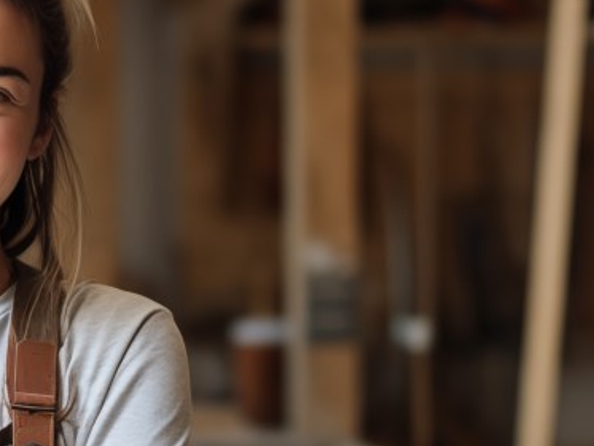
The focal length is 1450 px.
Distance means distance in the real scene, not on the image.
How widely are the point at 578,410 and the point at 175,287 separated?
2.18 m

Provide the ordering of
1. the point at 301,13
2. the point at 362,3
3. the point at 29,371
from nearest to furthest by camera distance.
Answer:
1. the point at 29,371
2. the point at 301,13
3. the point at 362,3

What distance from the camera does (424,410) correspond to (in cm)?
625

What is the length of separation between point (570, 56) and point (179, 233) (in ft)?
15.2

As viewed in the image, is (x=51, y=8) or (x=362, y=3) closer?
(x=51, y=8)

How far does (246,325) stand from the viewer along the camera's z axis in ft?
16.1

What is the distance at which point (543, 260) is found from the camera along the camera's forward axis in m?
3.48

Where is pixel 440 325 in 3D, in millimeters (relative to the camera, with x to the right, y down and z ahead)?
(656, 481, 6915)

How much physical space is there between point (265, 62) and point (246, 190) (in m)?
0.65

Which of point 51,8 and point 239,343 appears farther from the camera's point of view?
point 239,343

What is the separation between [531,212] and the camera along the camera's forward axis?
7.25 metres

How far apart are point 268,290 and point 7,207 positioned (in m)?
5.54

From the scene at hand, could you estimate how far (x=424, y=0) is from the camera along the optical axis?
7.13m

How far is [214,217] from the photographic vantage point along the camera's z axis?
7.62 metres

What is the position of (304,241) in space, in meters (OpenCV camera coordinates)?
(0.02, 0.06, 4.73)

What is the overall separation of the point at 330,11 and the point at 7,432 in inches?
133

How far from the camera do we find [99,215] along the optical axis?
735 cm

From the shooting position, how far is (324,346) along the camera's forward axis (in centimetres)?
470

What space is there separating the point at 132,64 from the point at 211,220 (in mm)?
1061

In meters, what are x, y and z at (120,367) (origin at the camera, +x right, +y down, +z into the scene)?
(-0.19, 0.16, 1.58)

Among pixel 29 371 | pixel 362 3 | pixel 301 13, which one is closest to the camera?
pixel 29 371

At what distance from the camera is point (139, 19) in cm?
808
